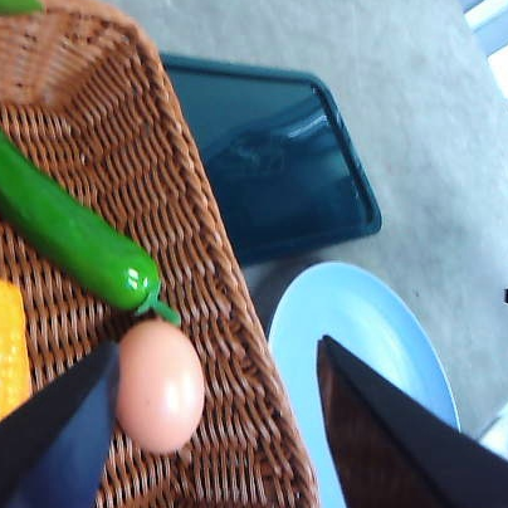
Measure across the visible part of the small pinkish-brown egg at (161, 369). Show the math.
Physical span ≈ 5.8 cm
Opposite edges: (158, 454), (164, 322)
Span in the image = √((164 − 158)² + (454 − 322)²) = 132 px
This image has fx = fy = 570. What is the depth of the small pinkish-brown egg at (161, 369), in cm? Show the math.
Distance = focal length × physical span / span in the image = 570 × 5.8 / 132 = 25.0 cm
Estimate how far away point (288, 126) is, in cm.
49.1
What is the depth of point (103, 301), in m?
0.277
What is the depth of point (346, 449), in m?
0.104
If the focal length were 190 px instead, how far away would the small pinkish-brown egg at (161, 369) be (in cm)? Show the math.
Distance = focal length × physical span / span in the image = 190 × 5.8 / 132 = 8.3 cm
